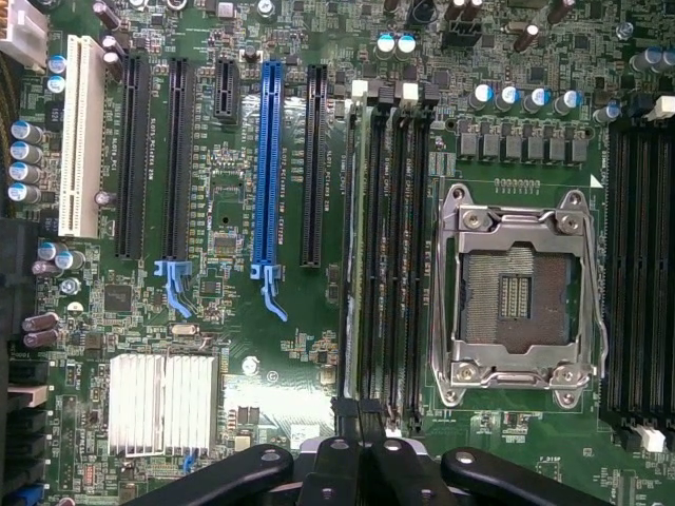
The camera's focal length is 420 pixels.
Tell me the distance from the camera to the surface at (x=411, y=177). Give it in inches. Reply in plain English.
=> Relative to the camera, the surface at (x=411, y=177) sits at a depth of 7.6 in.
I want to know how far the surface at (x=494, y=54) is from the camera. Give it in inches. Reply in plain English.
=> The surface at (x=494, y=54) lies at roughly 7.7 in from the camera.
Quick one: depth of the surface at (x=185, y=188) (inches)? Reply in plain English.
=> The surface at (x=185, y=188) is at a depth of 7.5 in.
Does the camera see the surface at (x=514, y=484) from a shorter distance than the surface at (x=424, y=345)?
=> yes
